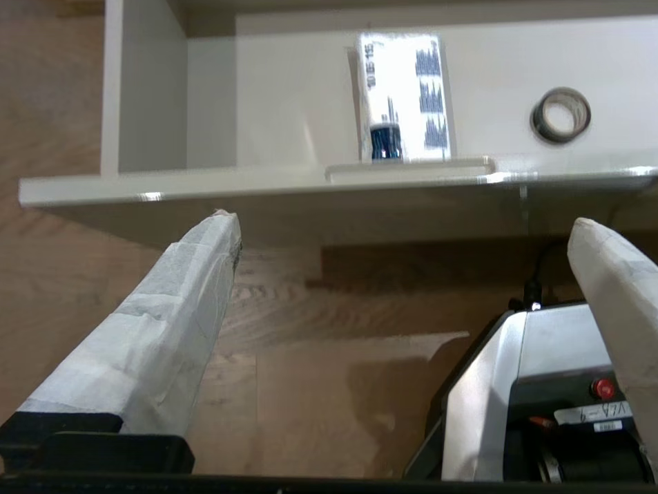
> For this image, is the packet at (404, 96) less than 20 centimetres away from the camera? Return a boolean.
false
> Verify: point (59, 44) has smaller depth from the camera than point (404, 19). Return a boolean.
false
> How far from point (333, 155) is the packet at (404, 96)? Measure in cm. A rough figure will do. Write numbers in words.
ten centimetres
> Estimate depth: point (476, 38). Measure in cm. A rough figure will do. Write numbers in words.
fifty-three centimetres
